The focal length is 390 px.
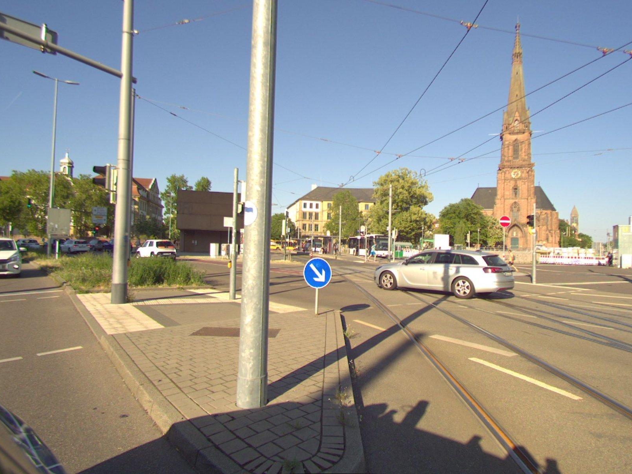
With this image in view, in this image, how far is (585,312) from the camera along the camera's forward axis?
968 centimetres

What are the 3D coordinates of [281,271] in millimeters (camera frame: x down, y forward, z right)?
(1968, 23620, -2005)

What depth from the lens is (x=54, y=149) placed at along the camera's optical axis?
90.7 ft

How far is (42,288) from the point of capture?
1236 cm

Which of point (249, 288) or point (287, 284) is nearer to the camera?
point (249, 288)

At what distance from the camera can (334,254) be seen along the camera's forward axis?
173ft

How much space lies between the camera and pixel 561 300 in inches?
471

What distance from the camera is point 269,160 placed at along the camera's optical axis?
3322mm

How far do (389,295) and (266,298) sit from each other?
3.88 meters

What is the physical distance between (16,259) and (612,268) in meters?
47.8

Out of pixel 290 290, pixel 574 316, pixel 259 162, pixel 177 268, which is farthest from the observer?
pixel 177 268

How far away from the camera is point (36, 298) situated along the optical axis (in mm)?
10395

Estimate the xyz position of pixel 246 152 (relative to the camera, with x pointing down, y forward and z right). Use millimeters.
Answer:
(-699, 3365, -584)

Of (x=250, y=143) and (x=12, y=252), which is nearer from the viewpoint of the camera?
(x=250, y=143)

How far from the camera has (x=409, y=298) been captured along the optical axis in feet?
37.7

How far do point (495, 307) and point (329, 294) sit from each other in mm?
5000

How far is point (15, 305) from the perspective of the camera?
942 centimetres

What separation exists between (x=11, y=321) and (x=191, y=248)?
153ft

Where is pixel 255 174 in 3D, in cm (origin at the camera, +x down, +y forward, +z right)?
(-50, 329, -50)

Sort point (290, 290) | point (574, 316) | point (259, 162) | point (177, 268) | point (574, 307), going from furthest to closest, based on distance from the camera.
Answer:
point (177, 268)
point (290, 290)
point (574, 307)
point (574, 316)
point (259, 162)

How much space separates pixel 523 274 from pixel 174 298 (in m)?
9.82

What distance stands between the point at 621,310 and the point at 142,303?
40.0ft
